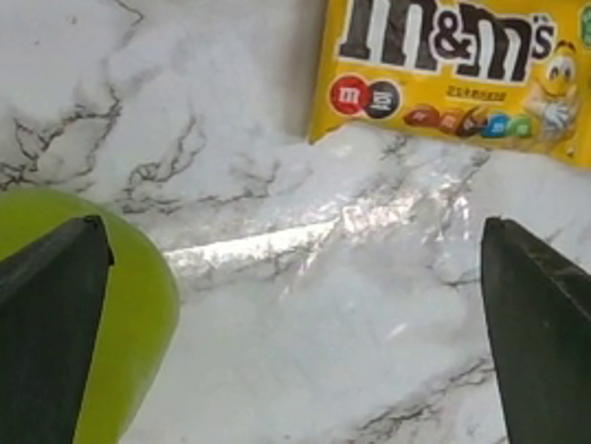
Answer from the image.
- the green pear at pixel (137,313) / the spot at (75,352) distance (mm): 78
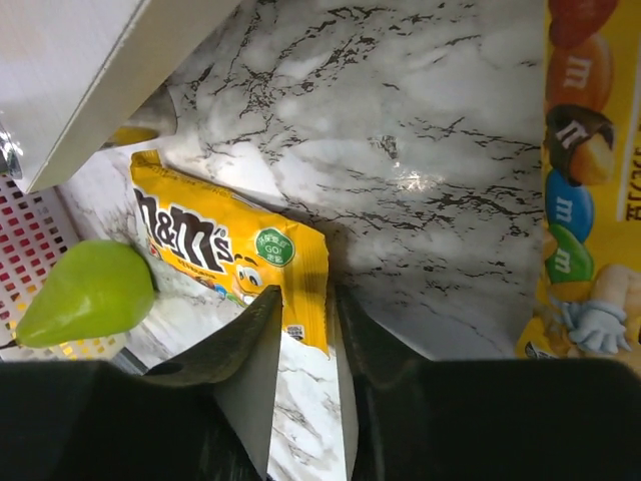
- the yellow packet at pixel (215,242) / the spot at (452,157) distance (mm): 102
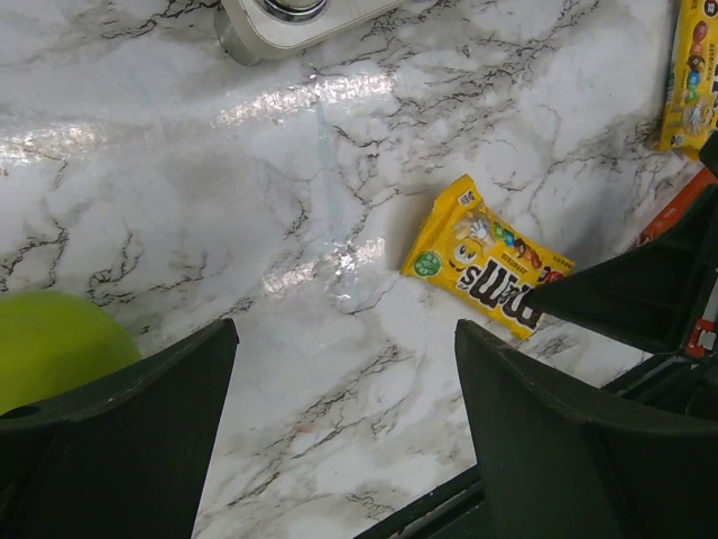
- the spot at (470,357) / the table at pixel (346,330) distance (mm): 122
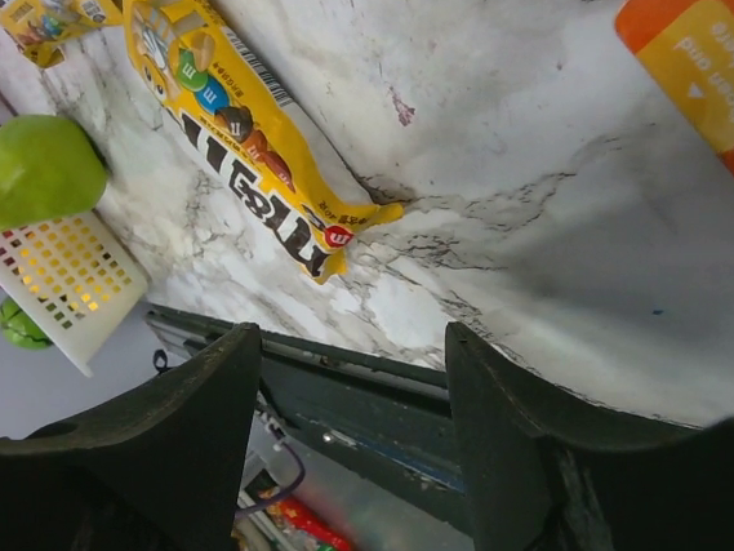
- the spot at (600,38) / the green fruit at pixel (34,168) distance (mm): 359
